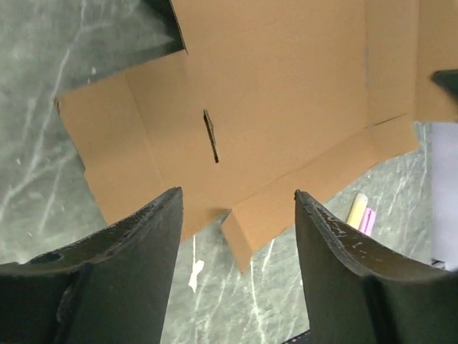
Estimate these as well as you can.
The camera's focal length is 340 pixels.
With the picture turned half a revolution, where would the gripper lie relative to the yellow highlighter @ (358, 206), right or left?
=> Right
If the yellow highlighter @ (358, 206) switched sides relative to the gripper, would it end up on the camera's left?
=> Yes
